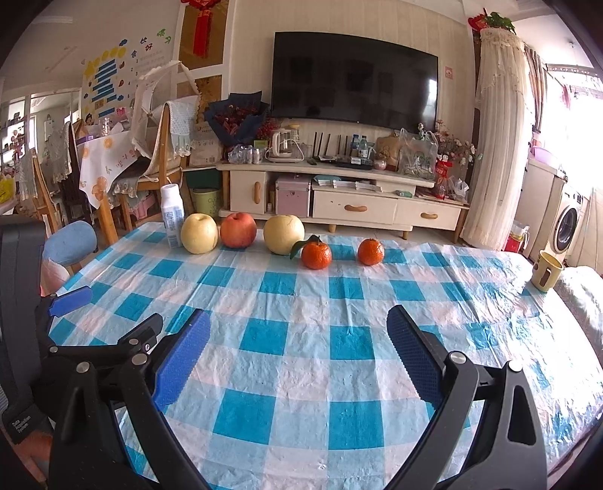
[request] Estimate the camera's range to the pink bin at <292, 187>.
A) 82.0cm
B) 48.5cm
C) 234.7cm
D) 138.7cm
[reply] D)
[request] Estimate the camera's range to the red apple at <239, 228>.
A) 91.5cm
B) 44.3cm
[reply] B)
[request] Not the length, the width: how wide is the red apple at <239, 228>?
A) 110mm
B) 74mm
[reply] B)
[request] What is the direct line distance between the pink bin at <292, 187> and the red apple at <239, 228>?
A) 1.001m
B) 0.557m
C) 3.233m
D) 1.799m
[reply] A)
